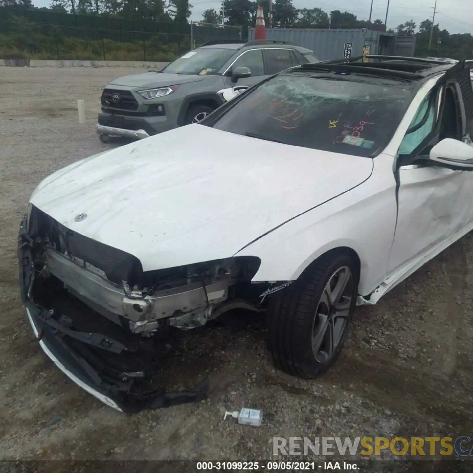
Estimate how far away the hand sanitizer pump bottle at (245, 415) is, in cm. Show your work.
Edges: (224, 413), (262, 418)
Physical span: about 20.1 cm
Span in pixels = sqrt((262 - 224)^2 + (418 - 413)^2) = 38 px
Focal length: about 470 px
Depth = focal length * physical span / span in pixels = 470 * 20.1 / 38 = 248.6 cm
